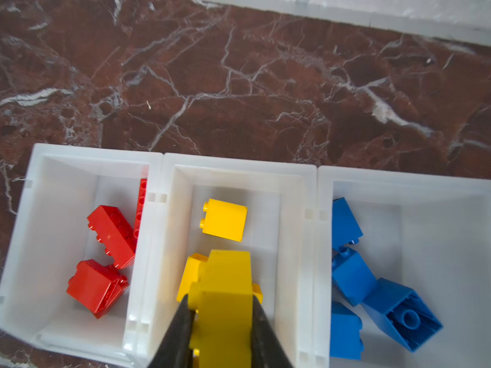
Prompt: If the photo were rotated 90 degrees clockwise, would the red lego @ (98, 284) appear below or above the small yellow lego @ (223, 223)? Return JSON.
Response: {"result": "above"}

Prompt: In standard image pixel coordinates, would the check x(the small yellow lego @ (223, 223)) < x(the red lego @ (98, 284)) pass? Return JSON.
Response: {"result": "no"}

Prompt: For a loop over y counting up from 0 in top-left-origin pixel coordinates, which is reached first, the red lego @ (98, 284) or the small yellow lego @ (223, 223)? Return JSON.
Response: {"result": "the small yellow lego"}

